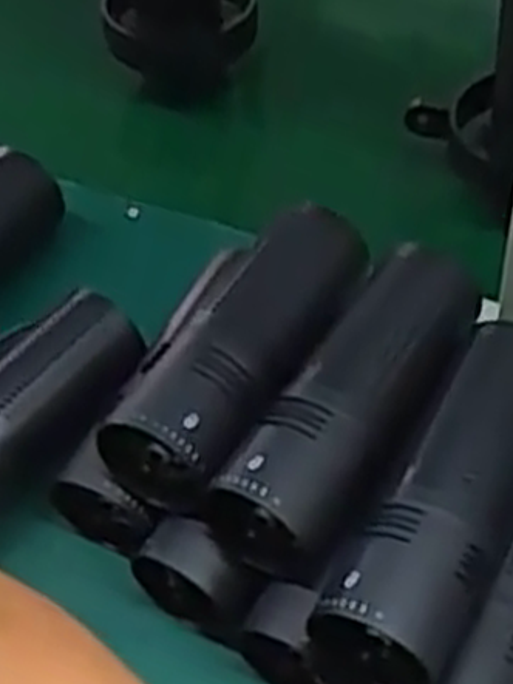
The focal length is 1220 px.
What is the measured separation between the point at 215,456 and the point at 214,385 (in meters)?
0.032

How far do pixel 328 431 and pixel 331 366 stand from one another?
32 mm

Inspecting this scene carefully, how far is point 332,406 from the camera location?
51.9 centimetres

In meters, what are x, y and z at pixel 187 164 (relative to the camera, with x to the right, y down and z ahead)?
(-0.050, -0.128, 0.880)

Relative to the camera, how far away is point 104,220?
0.750m

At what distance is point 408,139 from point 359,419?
289 millimetres

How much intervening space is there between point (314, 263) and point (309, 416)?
0.396 ft

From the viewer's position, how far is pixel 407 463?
1.653 feet

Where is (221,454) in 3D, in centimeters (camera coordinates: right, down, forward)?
(-1.5, 4.8, 52.2)

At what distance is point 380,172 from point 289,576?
34.6cm

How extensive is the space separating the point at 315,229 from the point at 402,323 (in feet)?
0.299

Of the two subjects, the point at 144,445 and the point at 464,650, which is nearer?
the point at 464,650

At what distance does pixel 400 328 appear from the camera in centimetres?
53.5

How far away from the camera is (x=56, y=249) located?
77.2 centimetres

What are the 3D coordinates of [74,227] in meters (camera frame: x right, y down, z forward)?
(-0.113, -0.071, 0.758)

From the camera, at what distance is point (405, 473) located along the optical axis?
1.648ft

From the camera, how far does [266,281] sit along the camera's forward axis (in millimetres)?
638

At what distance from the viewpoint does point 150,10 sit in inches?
30.94

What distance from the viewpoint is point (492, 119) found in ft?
2.421
